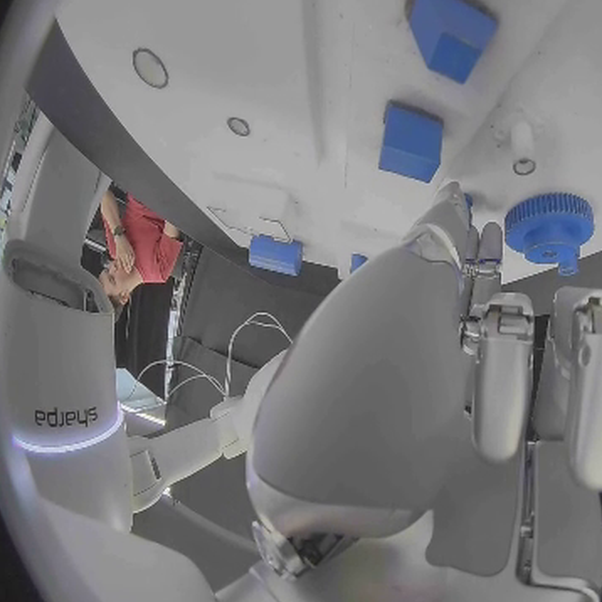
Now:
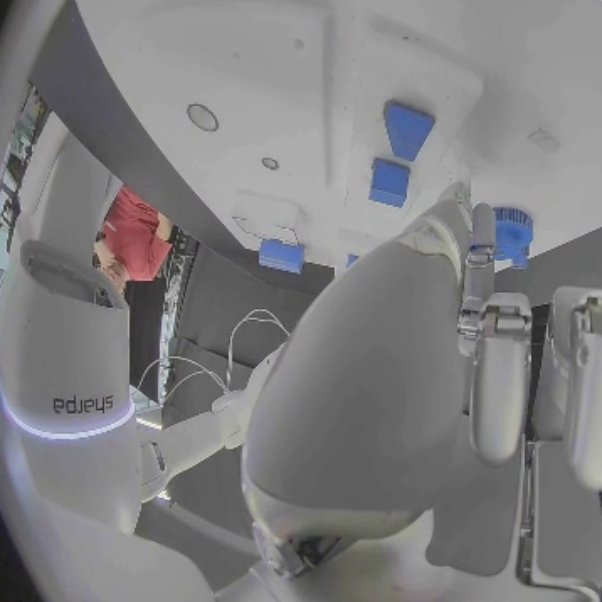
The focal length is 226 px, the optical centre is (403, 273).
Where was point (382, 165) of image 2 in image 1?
[400, 114]
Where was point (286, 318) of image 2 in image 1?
[289, 323]
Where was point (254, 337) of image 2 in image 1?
[256, 338]
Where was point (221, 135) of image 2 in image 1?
[174, 92]
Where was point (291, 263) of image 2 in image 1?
[286, 263]
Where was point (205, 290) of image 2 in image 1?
[210, 289]
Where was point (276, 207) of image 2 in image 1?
[259, 194]
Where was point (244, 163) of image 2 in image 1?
[209, 132]
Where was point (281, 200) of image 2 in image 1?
[265, 185]
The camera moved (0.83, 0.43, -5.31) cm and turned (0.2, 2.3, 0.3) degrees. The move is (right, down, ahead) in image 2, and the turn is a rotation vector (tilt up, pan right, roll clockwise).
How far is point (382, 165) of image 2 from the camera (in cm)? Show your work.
In image 1: (400, 114)
Lens distortion: too large to triangulate
Estimated depth ≈ 12.7 cm
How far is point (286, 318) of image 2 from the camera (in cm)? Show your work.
In image 1: (289, 323)
Lens distortion: too large to triangulate
Estimated depth ≈ 116.4 cm
